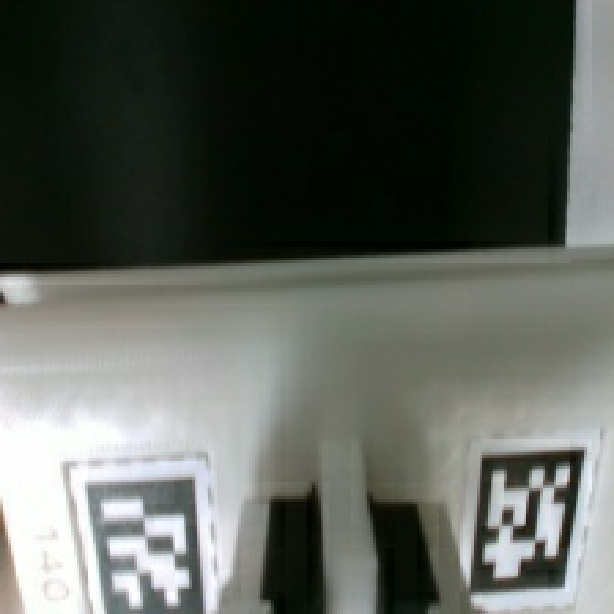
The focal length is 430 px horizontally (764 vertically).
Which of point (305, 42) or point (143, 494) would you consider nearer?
point (143, 494)

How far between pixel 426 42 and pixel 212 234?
0.224 feet

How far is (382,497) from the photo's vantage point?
80 millimetres

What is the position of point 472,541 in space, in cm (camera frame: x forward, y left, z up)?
(8.3, -3.1, -2.6)

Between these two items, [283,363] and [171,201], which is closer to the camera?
[283,363]

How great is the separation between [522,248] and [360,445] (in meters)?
0.087

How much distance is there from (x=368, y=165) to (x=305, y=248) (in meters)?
0.023

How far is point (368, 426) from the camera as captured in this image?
0.253ft

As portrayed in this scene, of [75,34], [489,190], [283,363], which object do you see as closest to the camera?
[283,363]

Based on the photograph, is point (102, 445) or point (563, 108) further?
point (563, 108)

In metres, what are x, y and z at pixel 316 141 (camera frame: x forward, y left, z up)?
(0.124, -0.001, 0.026)

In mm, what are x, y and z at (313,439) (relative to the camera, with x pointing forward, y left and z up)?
(78, 0, -14)

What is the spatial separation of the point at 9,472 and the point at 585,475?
105 mm

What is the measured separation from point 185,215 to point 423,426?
0.078 m

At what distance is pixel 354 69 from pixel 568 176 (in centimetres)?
7.0

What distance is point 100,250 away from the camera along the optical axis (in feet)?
0.404

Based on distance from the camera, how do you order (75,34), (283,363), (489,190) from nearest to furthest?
(283,363) → (75,34) → (489,190)

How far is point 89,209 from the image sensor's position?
0.121 meters

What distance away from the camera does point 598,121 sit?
13.2 centimetres

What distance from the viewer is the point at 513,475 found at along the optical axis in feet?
0.263

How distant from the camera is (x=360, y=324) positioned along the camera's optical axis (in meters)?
0.073

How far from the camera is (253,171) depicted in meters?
0.124

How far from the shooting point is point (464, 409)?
7.7 centimetres
